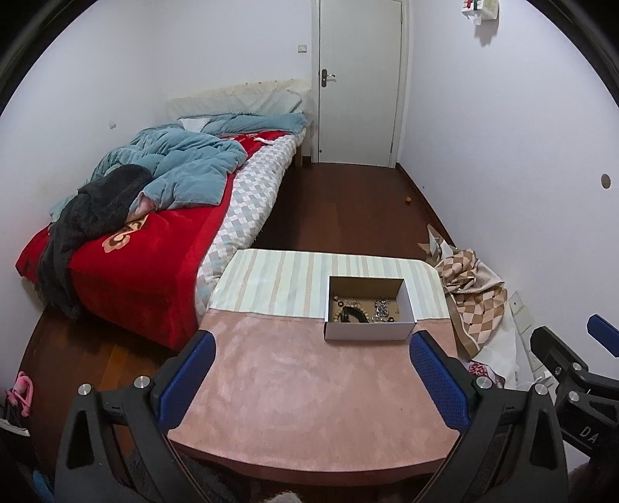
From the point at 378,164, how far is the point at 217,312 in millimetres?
2409

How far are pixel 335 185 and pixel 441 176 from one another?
0.916m

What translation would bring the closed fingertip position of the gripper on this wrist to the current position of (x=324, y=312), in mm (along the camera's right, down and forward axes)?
(28, 77, 392)

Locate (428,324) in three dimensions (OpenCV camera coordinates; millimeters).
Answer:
(272, 144, 491)

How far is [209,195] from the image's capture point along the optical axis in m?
0.764

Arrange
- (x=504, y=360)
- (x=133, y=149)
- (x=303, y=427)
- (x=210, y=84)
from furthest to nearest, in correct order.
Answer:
(x=210, y=84), (x=133, y=149), (x=504, y=360), (x=303, y=427)

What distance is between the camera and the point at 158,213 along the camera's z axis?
2.455ft

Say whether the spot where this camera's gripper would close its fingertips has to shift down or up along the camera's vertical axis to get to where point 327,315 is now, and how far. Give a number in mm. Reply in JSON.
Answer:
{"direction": "down", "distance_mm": 64}

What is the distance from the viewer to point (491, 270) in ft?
2.994

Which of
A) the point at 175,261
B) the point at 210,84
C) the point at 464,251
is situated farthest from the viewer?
the point at 210,84

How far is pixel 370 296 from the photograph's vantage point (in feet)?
1.786

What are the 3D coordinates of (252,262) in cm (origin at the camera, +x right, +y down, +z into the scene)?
(-16.1, 0.1, 63.6)

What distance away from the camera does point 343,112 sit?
200.0cm

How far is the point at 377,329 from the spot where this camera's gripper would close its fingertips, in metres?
0.344

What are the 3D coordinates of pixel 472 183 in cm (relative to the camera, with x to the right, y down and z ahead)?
(89.4, -44.2, 104.9)

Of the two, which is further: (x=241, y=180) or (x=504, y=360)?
(x=241, y=180)

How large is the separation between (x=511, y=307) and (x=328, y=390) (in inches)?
35.41

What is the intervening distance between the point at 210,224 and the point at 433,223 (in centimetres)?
151.7

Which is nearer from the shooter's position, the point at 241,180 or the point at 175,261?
the point at 175,261

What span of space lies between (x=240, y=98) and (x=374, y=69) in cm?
131.5

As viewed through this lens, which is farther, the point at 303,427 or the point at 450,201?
the point at 450,201

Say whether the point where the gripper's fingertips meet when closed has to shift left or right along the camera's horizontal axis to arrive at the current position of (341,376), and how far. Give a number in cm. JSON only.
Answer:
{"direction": "right", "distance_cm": 5.6}

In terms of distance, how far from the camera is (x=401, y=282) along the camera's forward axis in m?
0.510

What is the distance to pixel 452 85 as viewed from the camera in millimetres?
1003

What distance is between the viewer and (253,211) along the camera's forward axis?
82.4cm

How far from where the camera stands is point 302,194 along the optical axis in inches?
72.93

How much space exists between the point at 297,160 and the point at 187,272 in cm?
205.8
